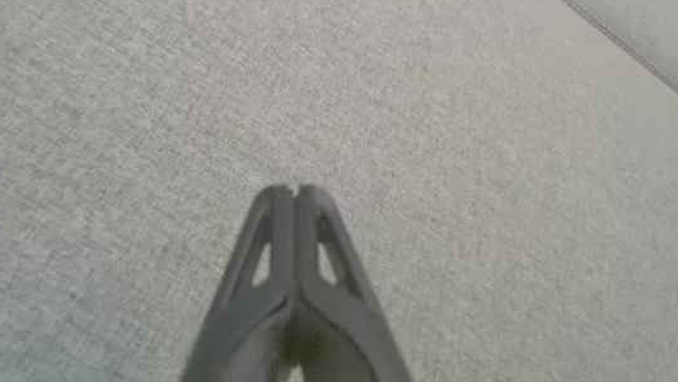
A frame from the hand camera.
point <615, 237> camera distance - 10.1 inches
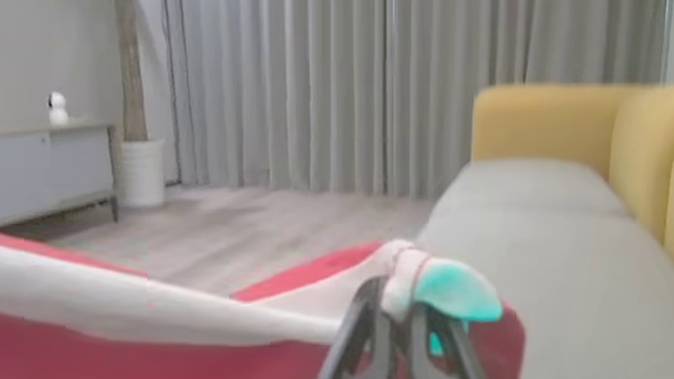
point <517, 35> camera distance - 140.4 inches
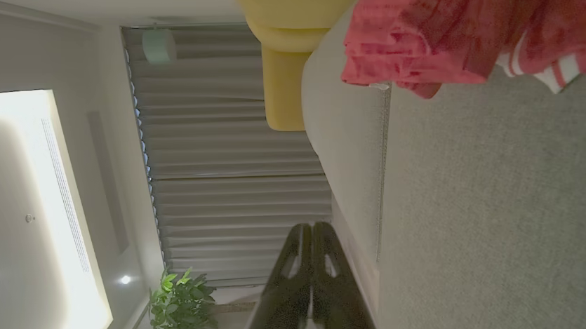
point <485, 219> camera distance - 7.4 inches
